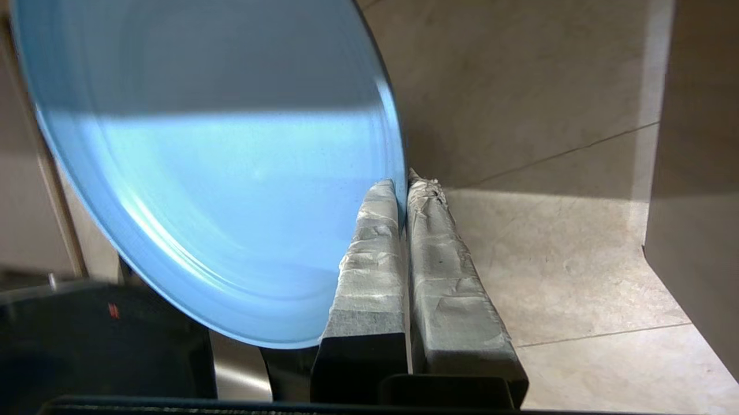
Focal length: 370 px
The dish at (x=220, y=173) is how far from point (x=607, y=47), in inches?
21.9 inches
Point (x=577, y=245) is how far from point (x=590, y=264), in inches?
1.6 inches
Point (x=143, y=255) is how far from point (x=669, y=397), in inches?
33.7 inches
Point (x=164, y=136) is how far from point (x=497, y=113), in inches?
20.3 inches
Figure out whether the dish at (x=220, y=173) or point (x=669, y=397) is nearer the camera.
the dish at (x=220, y=173)
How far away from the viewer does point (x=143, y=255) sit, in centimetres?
20.8 centimetres
